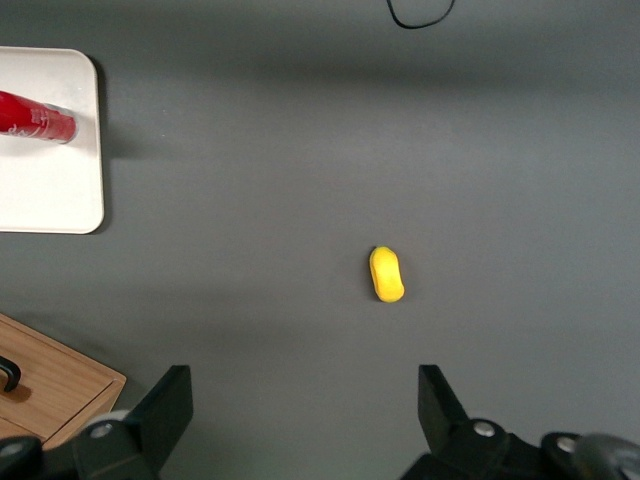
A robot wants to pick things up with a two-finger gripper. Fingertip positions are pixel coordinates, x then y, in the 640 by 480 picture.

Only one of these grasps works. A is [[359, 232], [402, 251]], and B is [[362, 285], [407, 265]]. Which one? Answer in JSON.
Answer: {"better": "B", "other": "slips"}

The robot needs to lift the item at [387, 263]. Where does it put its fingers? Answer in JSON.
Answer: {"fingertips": [[365, 277], [402, 268]]}

